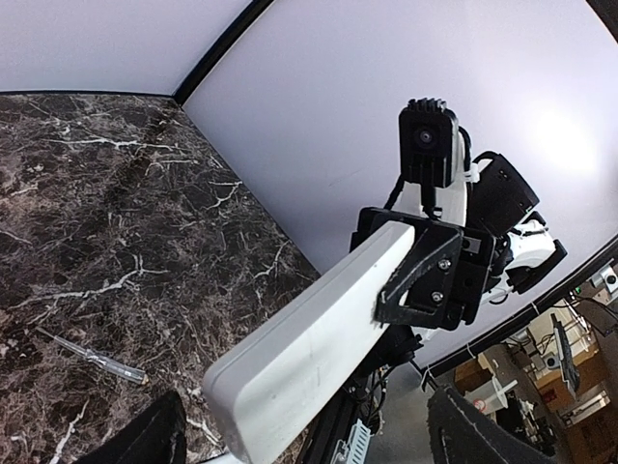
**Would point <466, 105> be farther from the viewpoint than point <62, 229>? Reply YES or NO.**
YES.

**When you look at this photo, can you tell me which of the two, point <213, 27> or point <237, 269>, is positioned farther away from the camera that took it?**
It's point <213, 27>.

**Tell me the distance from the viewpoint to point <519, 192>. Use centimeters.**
Around 23.1 centimeters.

